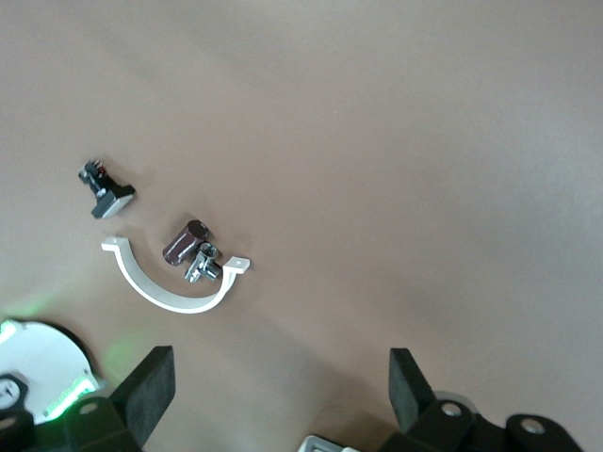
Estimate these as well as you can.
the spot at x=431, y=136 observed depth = 347 mm
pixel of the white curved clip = x=174, y=292
